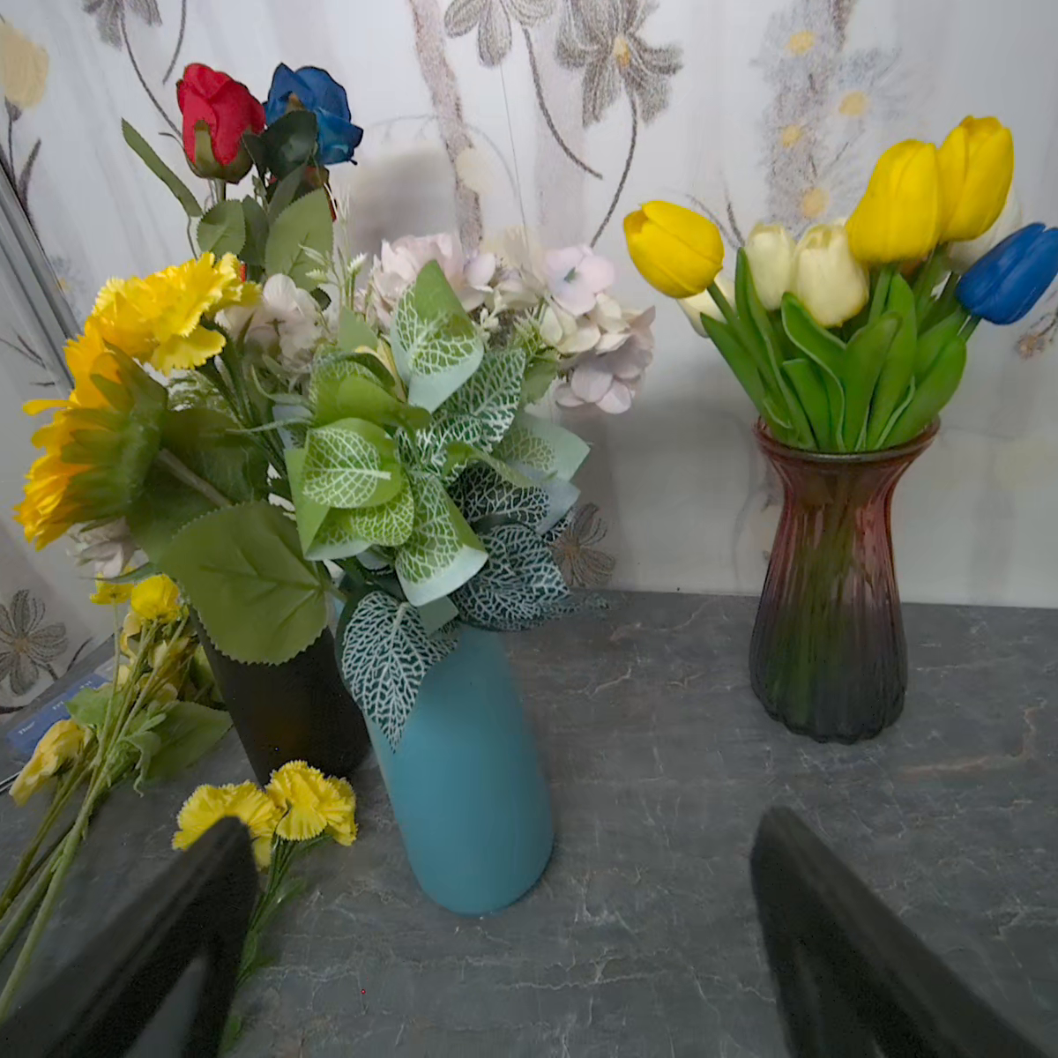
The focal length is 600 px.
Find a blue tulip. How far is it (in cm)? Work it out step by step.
Location: (1011, 277)
Edge pixels: (992, 248), (1041, 297)
Size in the image = sqrt((1041 - 992)^2 + (297 - 248)^2) = 69 px
Physical size ≈ 3.2 cm
Distance from the camera = focal length * physical size / size in the image = 600 * 3.2 / 69 = 27.8 cm
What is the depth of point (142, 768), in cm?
47.6
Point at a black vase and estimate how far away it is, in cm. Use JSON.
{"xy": [294, 711], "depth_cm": 43.1}
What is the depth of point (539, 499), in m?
0.256
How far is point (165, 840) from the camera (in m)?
0.478
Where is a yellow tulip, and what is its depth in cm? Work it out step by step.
Location: (676, 248)
Edge pixels: (646, 202), (704, 289)
Size in the image = sqrt((704 - 646)^2 + (289 - 202)^2) = 105 px
Physical size ≈ 4.3 cm
Distance from the camera = focal length * physical size / size in the image = 600 * 4.3 / 105 = 24.6 cm
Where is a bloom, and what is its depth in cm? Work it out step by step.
Location: (976, 156)
Edge pixels: (938, 180), (1012, 176)
Size in the image = sqrt((1012 - 938)^2 + (180 - 176)^2) = 74 px
Physical size ≈ 3.1 cm
Distance from the camera = focal length * physical size / size in the image = 600 * 3.1 / 74 = 25.1 cm
